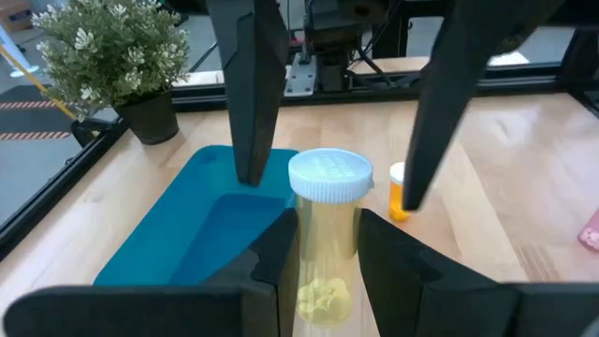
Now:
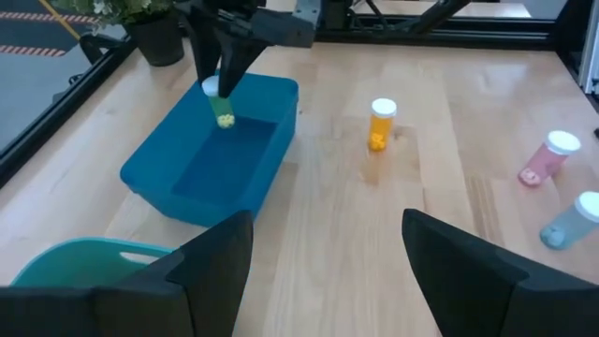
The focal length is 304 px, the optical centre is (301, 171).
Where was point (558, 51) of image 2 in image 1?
[571, 92]
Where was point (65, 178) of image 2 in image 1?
[36, 287]
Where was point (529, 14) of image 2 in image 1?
[527, 60]
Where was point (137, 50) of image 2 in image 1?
[129, 130]
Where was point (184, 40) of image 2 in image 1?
[180, 116]
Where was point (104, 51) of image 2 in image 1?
[96, 133]
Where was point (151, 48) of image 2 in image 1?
[143, 127]
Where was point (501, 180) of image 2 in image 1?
[558, 246]
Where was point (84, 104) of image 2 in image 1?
[70, 193]
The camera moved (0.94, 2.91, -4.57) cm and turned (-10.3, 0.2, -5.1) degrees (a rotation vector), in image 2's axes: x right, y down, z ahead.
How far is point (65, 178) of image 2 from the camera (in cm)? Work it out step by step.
Match in image 1: (36, 287)
Lens distortion: small
Corrected for the turn = (36, 287) rotated by (10.3, -0.2, 5.1) degrees = (39, 206)
Disparity in y = 206 - 178 = 28 px
Pixels from centre = 206 - 171 = 35 px
Depth = (focal length * move down - pixels from centre * move ahead) / disparity = (304 * 2.91 - 35 * (-4.57)) / 28 = (884.64 - (-159.95)) / 28 = 1044.59 / 28 = 37.3 cm
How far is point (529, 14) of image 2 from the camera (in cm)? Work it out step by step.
Match in image 1: (527, 60)
Lens distortion: small
Corrected for the turn = (527, 60) rotated by (10.3, -0.2, 5.1) degrees = (556, 17)
Disparity in x = 556 - 529 = 27 px
Pixels from centre = 556 - 301 = 255 px
Depth = (focal length * move right - pixels from centre * move ahead) / disparity = (304 * 0.94 - 255 * (-4.57)) / 27 = (285.76 - (-1165.35)) / 27 = 1451.11 / 27 = 53.7 cm
